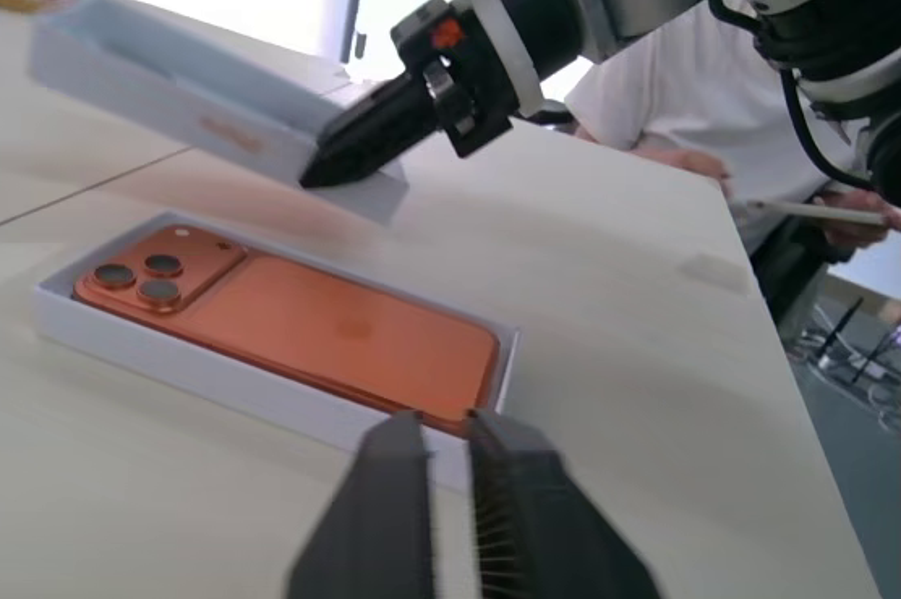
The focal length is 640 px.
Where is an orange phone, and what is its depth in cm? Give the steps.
Location: (386, 352)
Opposite edges: (113, 259), (487, 385)
Size in the image = sqrt((487 - 113)**2 + (385 - 259)**2) = 395 px
Actual size ~ 15.8 cm
Depth = focal length * actual size / size in the image = 640 * 15.8 / 395 = 25.6 cm
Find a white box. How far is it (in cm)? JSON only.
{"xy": [154, 355], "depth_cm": 23.4}
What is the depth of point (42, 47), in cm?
27.8
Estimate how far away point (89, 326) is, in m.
0.23
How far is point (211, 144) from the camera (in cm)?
31.0
